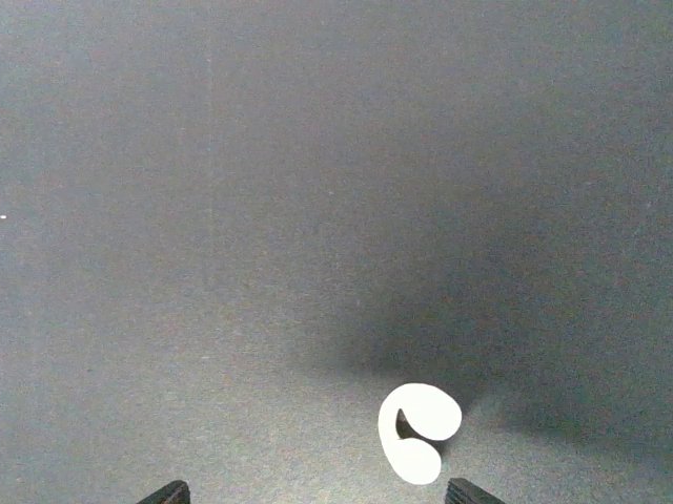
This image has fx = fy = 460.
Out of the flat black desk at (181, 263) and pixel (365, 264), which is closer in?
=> pixel (365, 264)
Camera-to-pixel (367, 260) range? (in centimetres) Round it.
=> 16 cm
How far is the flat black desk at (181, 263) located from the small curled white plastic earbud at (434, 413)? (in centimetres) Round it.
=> 11 cm
